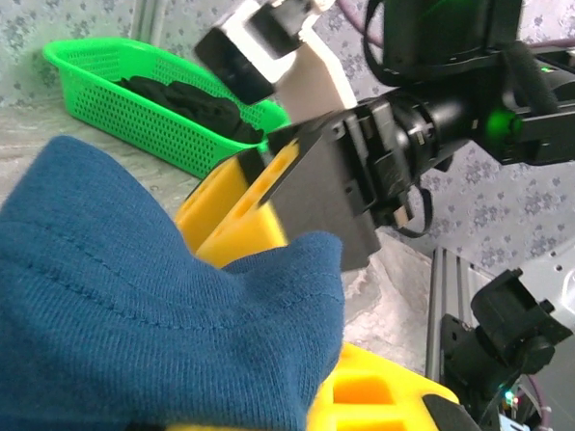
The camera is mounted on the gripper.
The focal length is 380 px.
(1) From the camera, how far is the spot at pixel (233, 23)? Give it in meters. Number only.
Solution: 0.160
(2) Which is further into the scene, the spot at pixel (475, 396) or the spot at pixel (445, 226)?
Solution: spot at pixel (445, 226)
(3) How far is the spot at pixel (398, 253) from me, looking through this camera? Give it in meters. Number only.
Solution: 0.663
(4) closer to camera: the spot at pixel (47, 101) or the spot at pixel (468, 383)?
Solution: spot at pixel (468, 383)
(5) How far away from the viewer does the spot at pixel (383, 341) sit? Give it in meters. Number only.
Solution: 0.470
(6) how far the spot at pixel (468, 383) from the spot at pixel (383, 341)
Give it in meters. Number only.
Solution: 0.107
